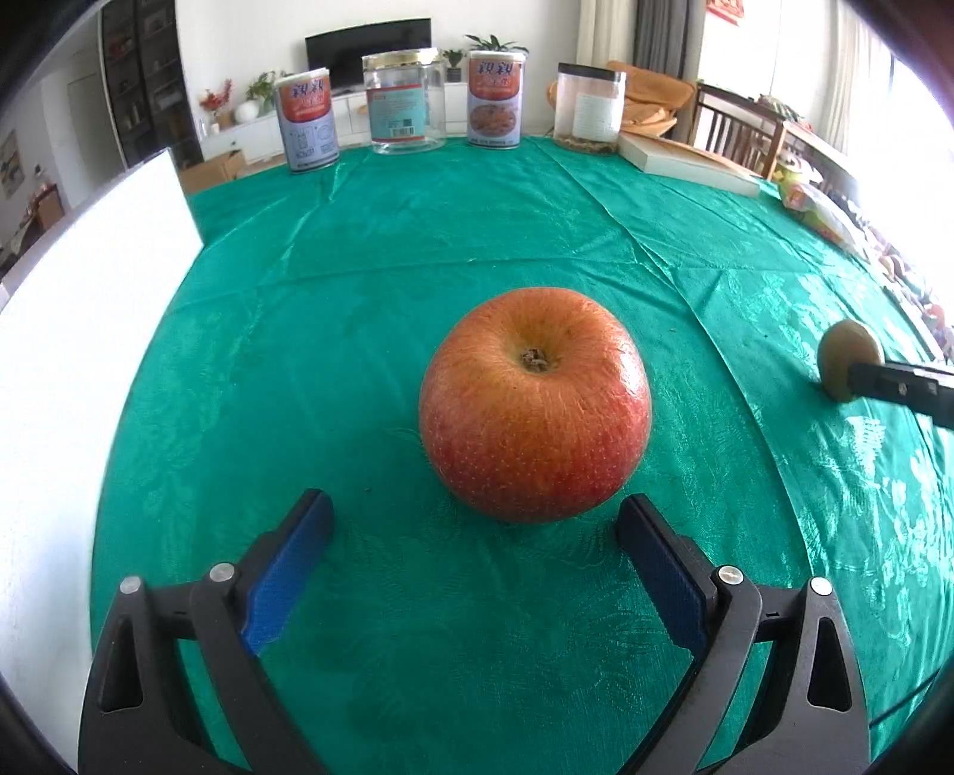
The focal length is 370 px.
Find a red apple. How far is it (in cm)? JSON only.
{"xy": [535, 410], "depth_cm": 7.6}
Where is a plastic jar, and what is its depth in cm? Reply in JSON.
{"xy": [402, 81], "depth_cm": 27.7}
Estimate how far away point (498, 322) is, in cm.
9.0
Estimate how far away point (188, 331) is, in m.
0.171
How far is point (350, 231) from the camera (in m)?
0.227
